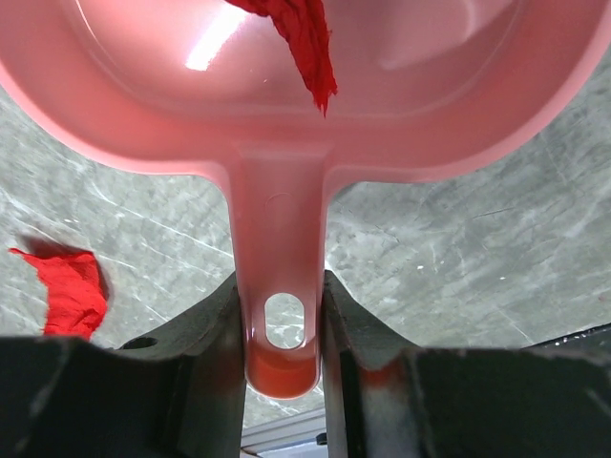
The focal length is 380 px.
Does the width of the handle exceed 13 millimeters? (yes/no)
Yes

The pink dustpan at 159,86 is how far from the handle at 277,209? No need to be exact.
Approx. 57 millimeters

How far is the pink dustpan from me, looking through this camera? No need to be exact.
Approx. 116 millimeters

